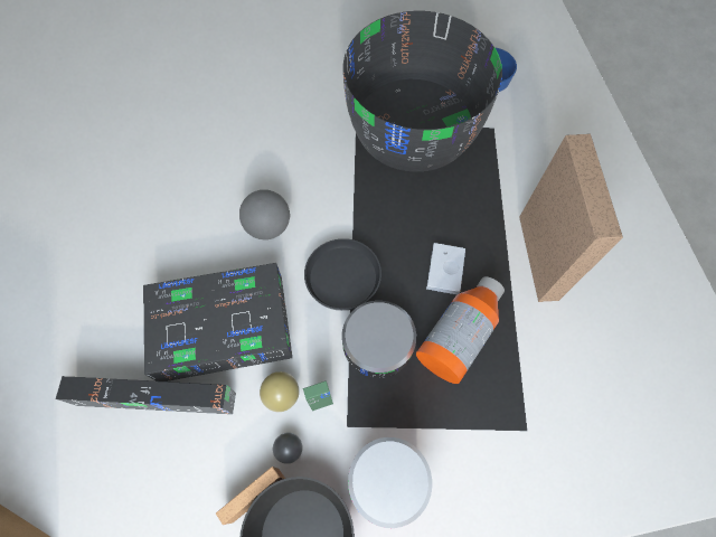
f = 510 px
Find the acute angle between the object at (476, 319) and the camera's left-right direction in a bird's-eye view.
Approx. 54°
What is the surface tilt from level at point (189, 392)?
Approx. 0°
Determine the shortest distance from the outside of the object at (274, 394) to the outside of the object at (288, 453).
Approx. 2 centimeters
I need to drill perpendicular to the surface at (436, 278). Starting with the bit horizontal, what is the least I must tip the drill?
Approx. 90°
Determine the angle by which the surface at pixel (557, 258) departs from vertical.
Approx. 0°
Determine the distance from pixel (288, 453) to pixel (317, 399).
Approx. 6 centimeters
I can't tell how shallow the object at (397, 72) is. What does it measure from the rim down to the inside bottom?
Approx. 11 centimeters
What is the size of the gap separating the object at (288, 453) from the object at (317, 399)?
Approx. 3 centimeters
